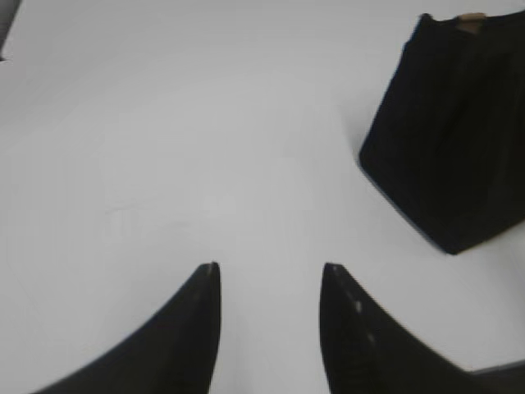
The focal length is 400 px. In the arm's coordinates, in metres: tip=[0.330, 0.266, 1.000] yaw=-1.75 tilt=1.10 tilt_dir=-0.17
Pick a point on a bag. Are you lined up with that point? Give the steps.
Bag: at (459, 139)
Spot straight below the gripper: below the picture
Error right in the picture ≈ 0.165 m
Error up in the picture ≈ 0.214 m
Picture right, in the arm's axes = (cos(yaw), sin(yaw)) = (cos(-1.75), sin(-1.75)) = (-0.178, -0.984)
Picture up, in the arm's axes = (-sin(yaw), cos(yaw)) = (0.984, -0.178)
Move = error right × picture right + error up × picture up = 0.165 × (-0.178, -0.984) + 0.214 × (0.984, -0.178) = (0.181, -0.200) m
Goal = tip + move = (0.330, 0.266) + (0.181, -0.200) = (0.511, 0.066) m
Length of the move = √(0.181² + (-0.200)²) = 0.270 m
Lined up (within 0.02 m)? 0.270 ≥ 0.02, so no
